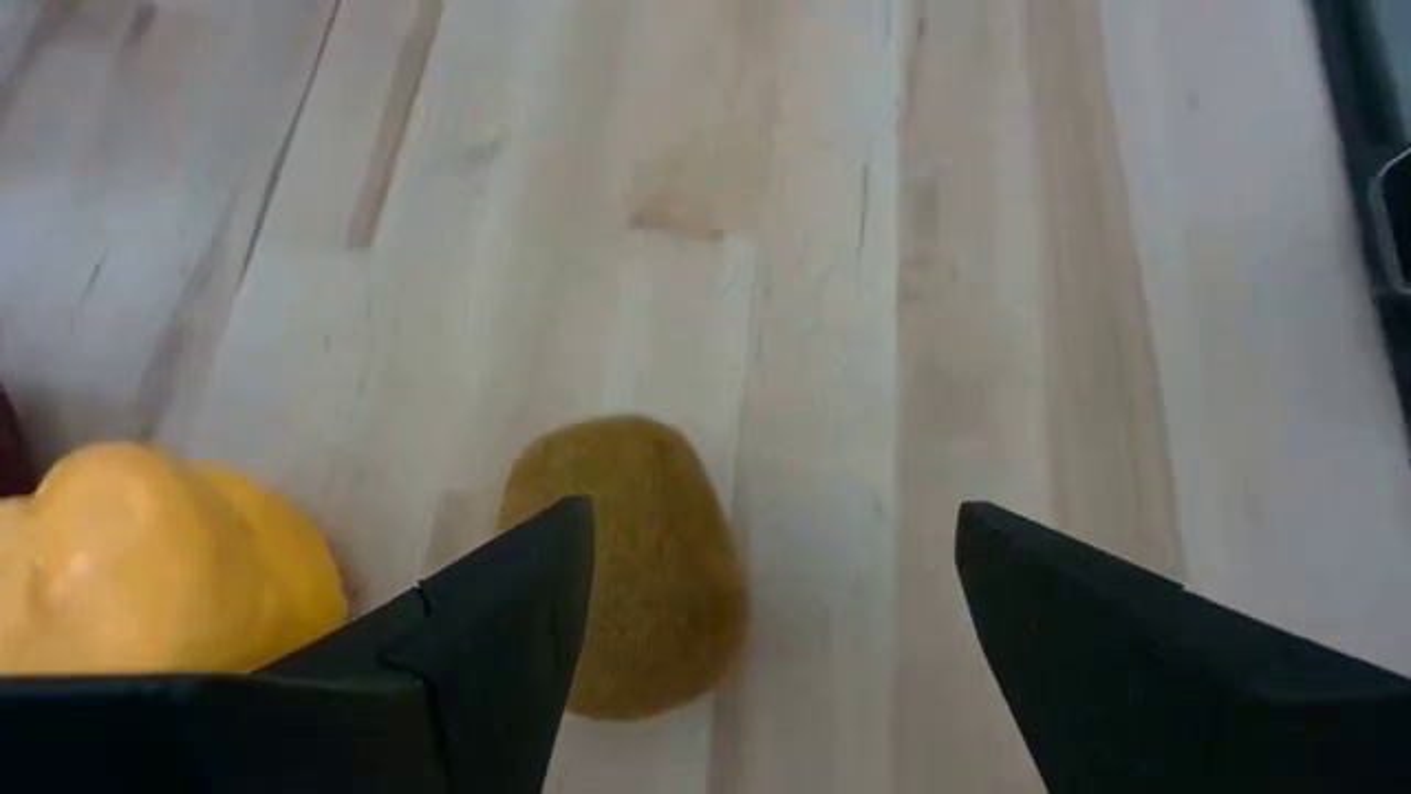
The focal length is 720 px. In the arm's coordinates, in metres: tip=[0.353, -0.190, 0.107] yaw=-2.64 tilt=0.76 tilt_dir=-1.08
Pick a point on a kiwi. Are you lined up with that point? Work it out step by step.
Kiwi: pixel (631, 563)
Going straight down, the gripper lands at: (749, 609)
Error right in the image ≈ -0.028 m
Error up in the image ≈ 0.004 m
Image right, in the arm's axes = (cos(yaw), sin(yaw)) = (cos(-2.64), sin(-2.64)) = (-0.877, -0.481)
Image up, in the arm's axes = (-sin(yaw), cos(yaw)) = (0.481, -0.877)
Move = error right × image right + error up × image up = -0.028 × (-0.877, -0.481) + 0.004 × (0.481, -0.877) = (0.026, 0.010) m
New position = tip + move = (0.353, -0.190) + (0.026, 0.010) = (0.379, -0.180) m
Distance to move = √(0.026² + 0.010²) = 0.028 m
Lined up (within 0.02 m)? 0.028 ≥ 0.02, so no
